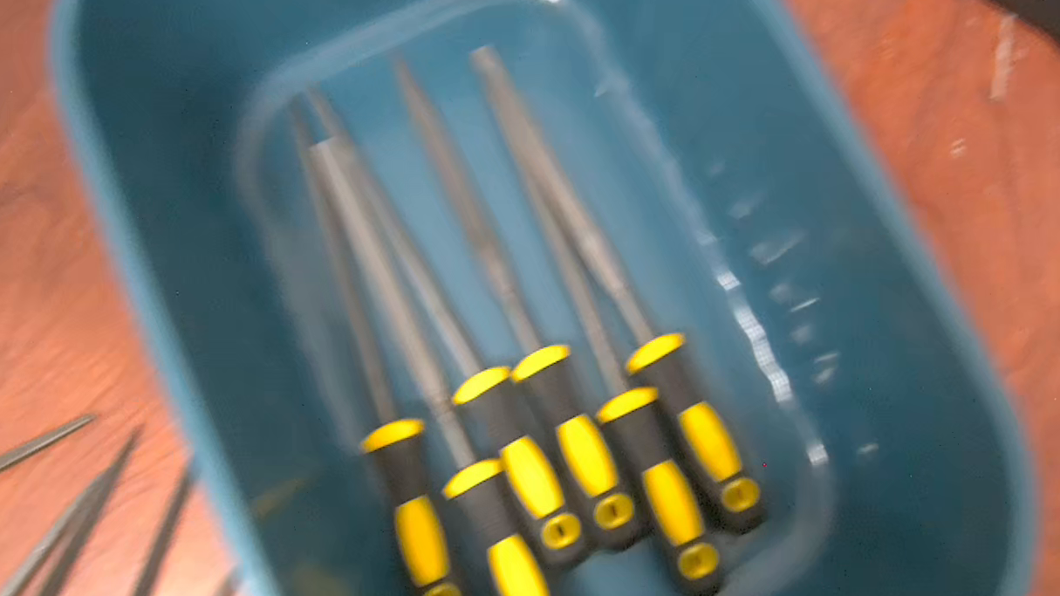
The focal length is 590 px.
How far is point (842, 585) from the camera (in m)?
0.169
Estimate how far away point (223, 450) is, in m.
0.134
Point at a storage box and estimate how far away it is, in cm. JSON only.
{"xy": [169, 138], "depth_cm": 17.1}
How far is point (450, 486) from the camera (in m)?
0.176
